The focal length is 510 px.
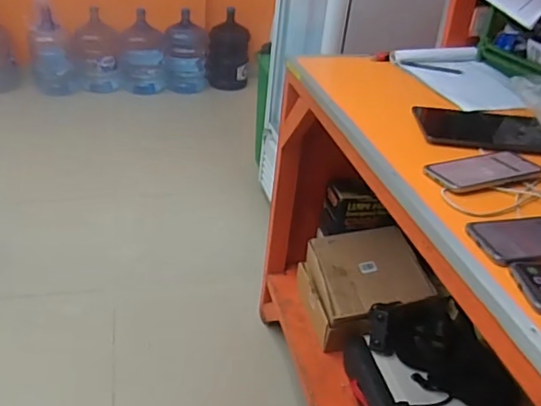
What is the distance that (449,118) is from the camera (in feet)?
4.344

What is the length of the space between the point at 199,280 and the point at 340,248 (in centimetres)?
98.1

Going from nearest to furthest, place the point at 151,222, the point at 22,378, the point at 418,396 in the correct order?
the point at 418,396, the point at 22,378, the point at 151,222

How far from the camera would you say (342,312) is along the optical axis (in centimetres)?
129.1

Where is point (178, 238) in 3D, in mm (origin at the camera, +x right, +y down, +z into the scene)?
(-446, 171, 2434)

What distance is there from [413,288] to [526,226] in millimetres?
700

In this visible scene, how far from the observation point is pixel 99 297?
1957mm

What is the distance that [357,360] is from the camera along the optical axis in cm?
121.8

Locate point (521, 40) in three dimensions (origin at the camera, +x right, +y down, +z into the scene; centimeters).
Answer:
(55.1, -35.7, 119.9)

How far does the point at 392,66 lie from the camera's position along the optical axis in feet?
4.115

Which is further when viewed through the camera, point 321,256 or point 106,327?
point 106,327

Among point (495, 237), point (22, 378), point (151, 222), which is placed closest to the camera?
point (495, 237)

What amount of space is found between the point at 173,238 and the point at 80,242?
1.466 feet

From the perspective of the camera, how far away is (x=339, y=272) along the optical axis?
4.494 feet

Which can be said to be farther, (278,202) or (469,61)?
(278,202)

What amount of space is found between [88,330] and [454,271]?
1.513 m

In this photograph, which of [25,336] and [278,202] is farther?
[25,336]

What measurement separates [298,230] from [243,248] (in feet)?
3.097

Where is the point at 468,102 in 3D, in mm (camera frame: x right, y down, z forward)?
(399, -202, 1090)

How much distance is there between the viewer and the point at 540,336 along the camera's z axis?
0.528m

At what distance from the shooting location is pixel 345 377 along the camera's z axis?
1.260m

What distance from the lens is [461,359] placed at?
116.9cm

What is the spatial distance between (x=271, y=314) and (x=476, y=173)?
0.895 meters
